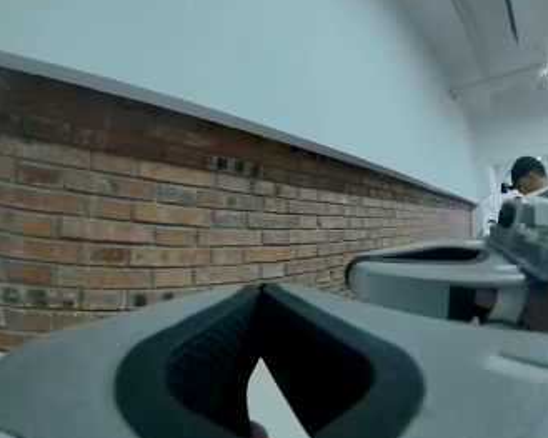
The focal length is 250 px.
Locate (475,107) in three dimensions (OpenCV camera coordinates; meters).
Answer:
(3.829, -1.898, 3.687)

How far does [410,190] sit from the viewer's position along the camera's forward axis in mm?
1826

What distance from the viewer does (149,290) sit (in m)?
0.651

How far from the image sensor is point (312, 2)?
848 millimetres

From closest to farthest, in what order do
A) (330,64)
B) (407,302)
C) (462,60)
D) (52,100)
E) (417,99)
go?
(407,302) < (52,100) < (330,64) < (417,99) < (462,60)

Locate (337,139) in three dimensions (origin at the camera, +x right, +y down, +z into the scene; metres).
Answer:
(0.254, -0.311, 0.943)

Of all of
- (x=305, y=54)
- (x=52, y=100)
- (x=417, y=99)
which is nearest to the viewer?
(x=52, y=100)

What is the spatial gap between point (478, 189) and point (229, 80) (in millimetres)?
5151

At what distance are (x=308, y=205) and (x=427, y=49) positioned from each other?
2660mm

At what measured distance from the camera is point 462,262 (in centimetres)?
14.6

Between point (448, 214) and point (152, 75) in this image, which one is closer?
point (152, 75)

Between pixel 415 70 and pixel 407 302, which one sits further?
pixel 415 70

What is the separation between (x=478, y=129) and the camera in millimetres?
3767

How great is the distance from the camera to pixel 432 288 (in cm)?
13.6

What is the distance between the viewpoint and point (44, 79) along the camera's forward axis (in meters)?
0.421

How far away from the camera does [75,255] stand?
0.526 metres

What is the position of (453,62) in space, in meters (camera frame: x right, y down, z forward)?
(2.465, -1.965, 2.531)

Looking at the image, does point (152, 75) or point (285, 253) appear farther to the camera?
point (285, 253)

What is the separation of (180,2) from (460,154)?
3.584 meters

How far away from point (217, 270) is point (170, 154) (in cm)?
38.4

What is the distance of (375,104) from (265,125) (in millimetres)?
802

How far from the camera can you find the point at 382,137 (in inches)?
47.82

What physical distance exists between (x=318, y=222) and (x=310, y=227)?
2.28 inches
